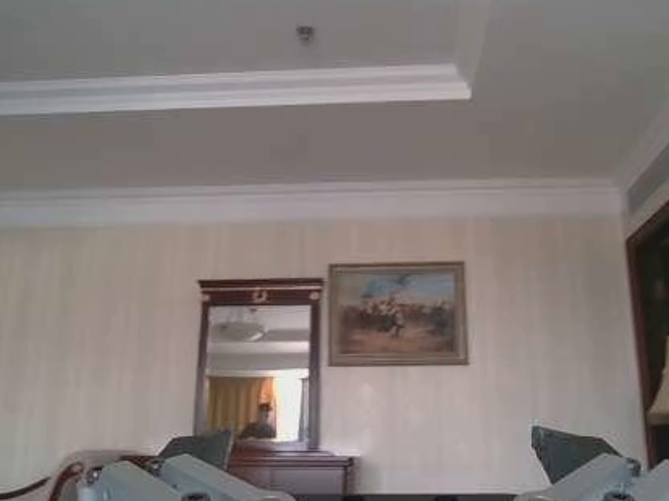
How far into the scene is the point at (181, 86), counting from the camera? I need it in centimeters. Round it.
296 cm

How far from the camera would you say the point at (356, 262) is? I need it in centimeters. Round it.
366 cm

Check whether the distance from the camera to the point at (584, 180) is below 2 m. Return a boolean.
false

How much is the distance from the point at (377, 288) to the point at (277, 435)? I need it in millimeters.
984 mm

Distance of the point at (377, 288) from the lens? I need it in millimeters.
3592 mm

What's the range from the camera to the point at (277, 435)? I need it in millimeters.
3368 mm

